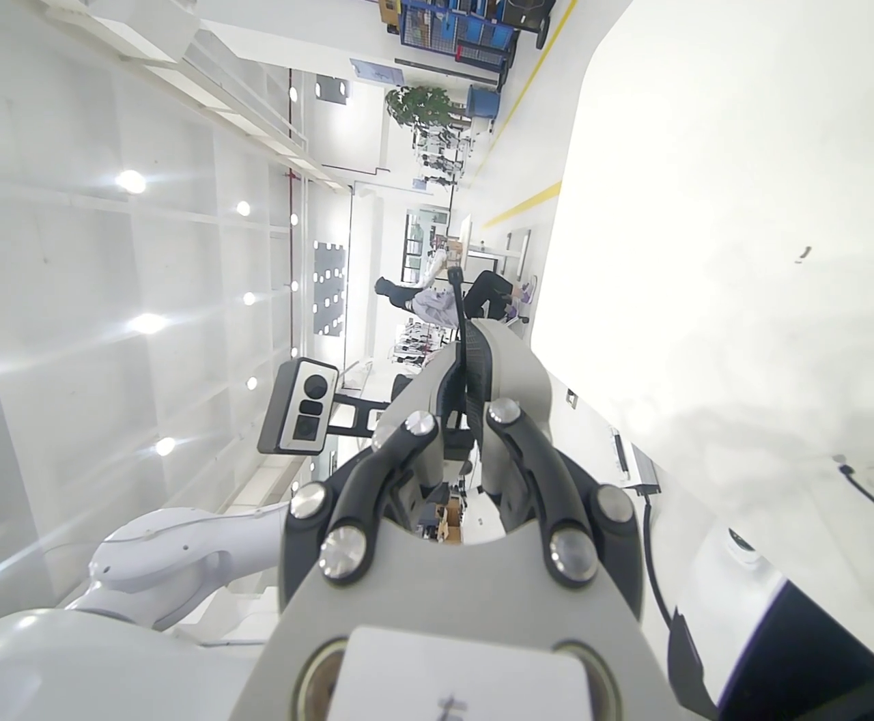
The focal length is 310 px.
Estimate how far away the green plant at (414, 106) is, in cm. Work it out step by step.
Physical size ~ 109.4 cm
Edge pixels: (386, 106), (453, 106)
Apparent size = 453 - 386 = 67 px
Distance from the camera = focal length * physical size / apparent size = 310 * 109.4 / 67 = 506.2 cm
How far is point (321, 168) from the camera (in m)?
6.452
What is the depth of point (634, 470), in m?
1.149
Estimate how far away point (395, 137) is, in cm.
654.1
